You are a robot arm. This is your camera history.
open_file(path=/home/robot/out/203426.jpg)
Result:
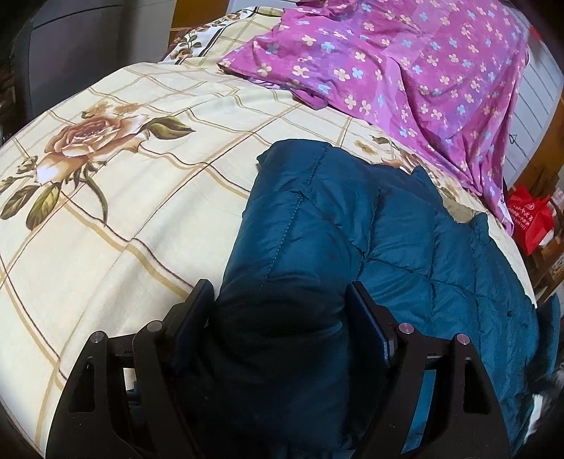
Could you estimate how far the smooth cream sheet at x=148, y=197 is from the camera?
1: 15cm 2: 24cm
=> 1
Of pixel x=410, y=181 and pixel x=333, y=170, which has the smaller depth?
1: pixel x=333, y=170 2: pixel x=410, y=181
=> 1
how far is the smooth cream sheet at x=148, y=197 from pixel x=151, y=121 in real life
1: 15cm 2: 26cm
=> 1
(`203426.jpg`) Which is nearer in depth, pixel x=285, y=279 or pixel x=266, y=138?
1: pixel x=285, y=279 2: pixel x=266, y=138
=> 1
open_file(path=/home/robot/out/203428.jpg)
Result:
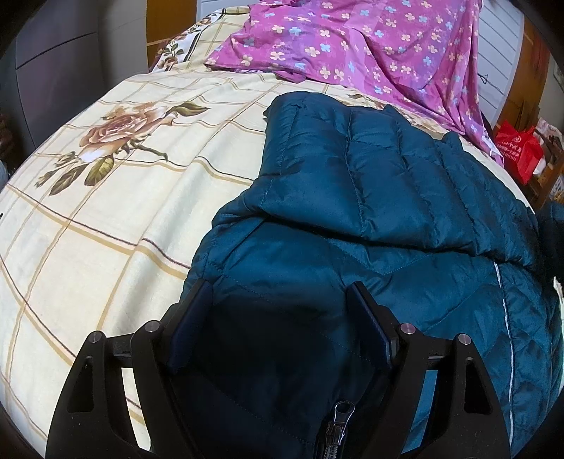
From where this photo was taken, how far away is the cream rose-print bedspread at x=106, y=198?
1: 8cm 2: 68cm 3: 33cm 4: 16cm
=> 4
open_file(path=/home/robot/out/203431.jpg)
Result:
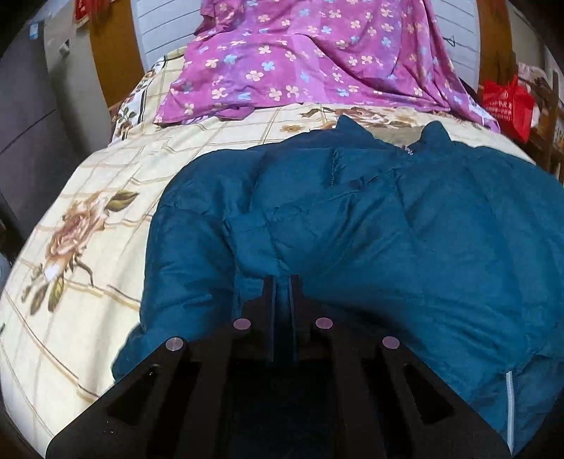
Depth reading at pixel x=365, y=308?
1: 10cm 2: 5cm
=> 1
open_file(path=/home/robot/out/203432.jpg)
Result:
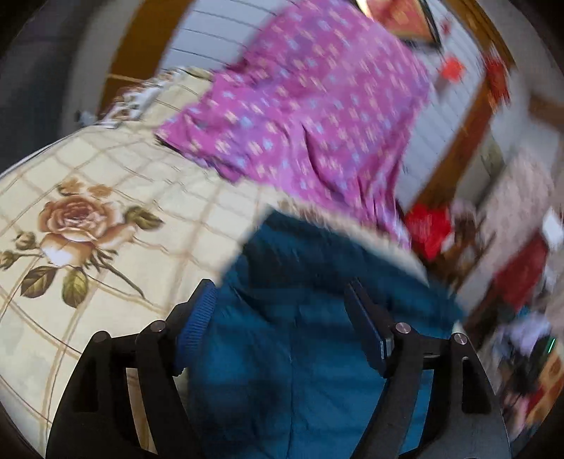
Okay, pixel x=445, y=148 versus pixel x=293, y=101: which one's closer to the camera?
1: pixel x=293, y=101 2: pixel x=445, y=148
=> 1
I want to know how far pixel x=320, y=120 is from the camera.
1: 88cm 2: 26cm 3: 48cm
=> 1
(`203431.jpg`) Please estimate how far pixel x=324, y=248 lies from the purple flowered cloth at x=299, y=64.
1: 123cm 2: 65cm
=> 2
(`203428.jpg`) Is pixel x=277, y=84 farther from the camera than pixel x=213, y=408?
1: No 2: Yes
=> 2
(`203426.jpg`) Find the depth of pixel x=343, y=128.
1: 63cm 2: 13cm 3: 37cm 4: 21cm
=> 3
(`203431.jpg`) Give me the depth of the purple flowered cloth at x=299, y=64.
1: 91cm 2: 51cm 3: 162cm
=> 2
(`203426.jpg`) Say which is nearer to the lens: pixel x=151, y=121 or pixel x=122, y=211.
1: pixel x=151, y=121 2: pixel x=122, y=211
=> 2
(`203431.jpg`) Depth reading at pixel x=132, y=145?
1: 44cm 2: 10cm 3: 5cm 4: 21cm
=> 1
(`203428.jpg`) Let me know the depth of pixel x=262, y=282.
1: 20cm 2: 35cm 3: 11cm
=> 3
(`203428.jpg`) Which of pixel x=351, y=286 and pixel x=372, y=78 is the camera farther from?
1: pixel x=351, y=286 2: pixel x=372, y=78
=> 2
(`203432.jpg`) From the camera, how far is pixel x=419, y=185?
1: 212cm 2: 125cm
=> 2
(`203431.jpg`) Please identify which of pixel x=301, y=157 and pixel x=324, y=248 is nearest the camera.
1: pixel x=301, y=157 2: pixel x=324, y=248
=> 2
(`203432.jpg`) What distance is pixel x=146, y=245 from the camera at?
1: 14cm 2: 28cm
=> 2
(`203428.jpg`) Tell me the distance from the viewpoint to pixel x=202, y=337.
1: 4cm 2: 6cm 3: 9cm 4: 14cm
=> 3
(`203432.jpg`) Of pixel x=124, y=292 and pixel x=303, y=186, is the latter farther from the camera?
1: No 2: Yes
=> 2
